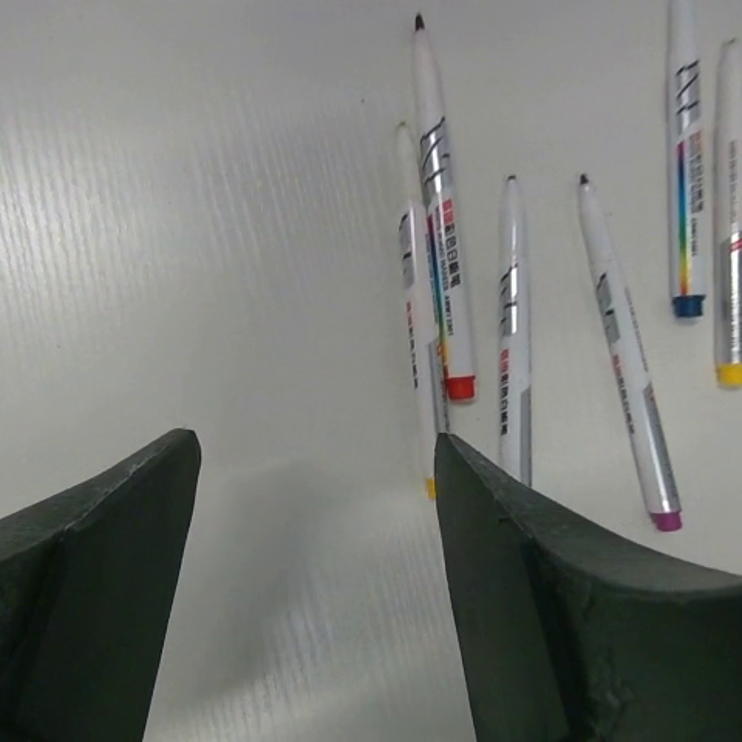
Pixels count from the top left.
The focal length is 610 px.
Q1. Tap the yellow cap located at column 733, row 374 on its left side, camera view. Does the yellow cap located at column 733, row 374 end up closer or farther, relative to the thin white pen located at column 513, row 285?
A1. farther

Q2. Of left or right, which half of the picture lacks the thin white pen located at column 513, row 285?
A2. left

